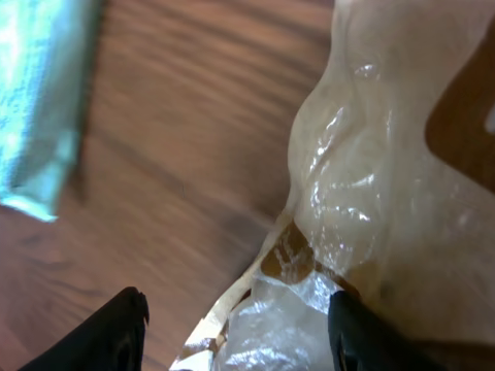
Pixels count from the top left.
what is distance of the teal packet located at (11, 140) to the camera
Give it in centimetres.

14

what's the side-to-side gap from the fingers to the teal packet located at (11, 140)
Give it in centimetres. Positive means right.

-10

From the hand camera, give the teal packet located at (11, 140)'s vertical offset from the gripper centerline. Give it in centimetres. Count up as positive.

3

